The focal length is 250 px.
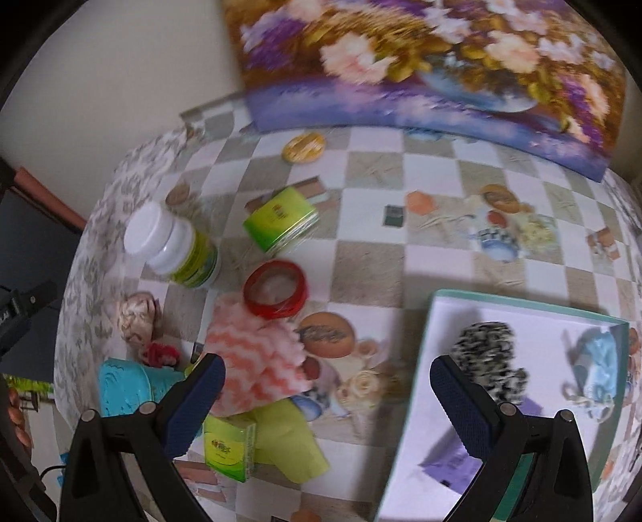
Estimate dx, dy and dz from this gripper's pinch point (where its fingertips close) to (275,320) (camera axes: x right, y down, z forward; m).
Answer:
(-0.044, -0.005, 0.075)

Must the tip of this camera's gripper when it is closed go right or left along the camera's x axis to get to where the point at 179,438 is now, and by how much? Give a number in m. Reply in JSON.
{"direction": "left", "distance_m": 0.050}

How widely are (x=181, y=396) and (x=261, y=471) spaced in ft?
0.572

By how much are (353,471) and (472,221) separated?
261 millimetres

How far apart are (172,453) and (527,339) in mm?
261

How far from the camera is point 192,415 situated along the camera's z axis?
71 millimetres

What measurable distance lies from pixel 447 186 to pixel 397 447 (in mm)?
260

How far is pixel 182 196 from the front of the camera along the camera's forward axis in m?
0.301

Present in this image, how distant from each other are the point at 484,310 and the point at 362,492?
0.193m

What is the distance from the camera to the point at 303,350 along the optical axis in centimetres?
20.5

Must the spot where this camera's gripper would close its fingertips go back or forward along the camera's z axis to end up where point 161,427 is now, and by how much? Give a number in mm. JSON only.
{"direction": "back", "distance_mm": 75}

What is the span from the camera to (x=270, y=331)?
19.3 cm

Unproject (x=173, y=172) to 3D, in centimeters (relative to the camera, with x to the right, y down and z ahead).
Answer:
(-25.6, -18.7, 32.9)

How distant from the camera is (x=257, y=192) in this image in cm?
27.1

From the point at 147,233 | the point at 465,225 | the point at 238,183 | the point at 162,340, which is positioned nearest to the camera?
the point at 147,233

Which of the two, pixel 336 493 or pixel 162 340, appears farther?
pixel 162 340

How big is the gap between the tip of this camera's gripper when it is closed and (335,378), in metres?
0.080

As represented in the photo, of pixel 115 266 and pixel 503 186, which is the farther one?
pixel 115 266

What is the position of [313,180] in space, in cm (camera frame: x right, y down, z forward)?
(-1.3, -11.5, 26.0)

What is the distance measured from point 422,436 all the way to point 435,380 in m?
0.111

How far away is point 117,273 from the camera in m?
0.288

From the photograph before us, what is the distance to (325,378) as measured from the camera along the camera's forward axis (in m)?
0.197

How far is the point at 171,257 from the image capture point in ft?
0.592

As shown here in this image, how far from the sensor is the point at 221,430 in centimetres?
16.7

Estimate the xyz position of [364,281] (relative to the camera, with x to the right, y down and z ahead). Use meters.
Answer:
(0.035, -0.001, 0.216)

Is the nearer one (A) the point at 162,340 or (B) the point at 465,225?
(B) the point at 465,225

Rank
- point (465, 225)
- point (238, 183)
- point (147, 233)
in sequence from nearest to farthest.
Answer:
point (147, 233) → point (465, 225) → point (238, 183)
